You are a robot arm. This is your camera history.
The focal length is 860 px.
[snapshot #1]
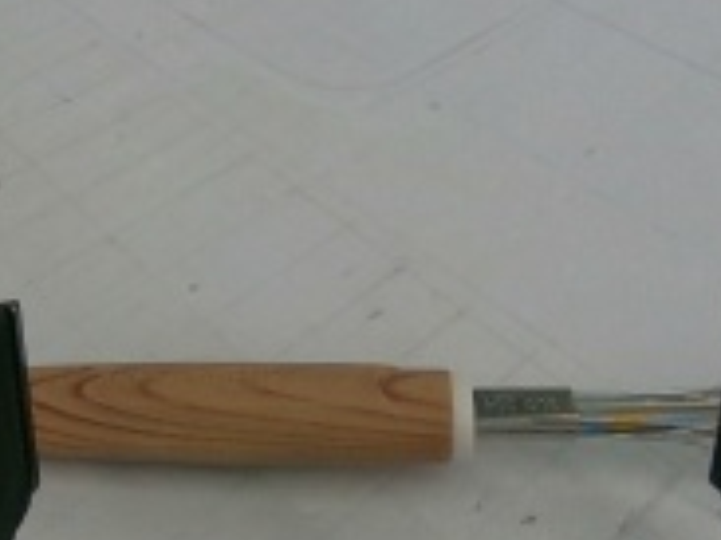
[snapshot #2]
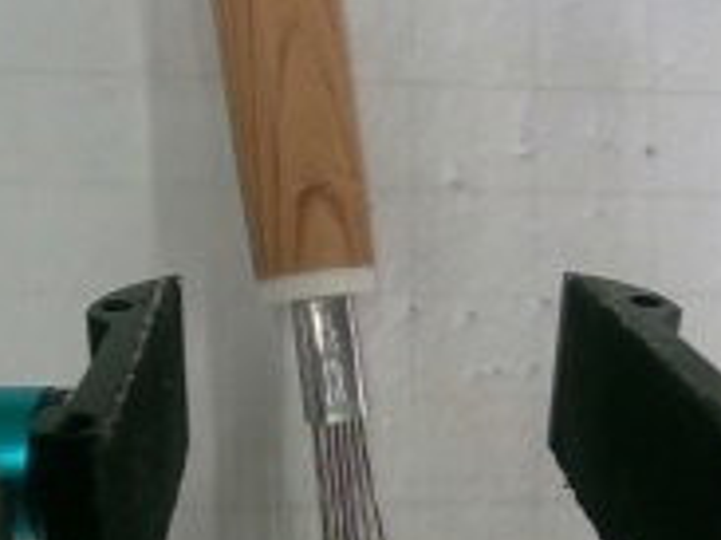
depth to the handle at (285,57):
137 millimeters
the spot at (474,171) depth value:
162 millimeters
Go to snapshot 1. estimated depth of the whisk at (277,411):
157 millimeters
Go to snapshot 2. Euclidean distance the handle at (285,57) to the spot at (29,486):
86 millimeters
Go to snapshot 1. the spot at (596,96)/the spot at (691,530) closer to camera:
the spot at (691,530)
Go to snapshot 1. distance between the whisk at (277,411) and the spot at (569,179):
115 millimeters
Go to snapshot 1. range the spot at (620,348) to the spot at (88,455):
116 millimeters
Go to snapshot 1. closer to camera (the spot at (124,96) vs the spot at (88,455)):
the spot at (88,455)
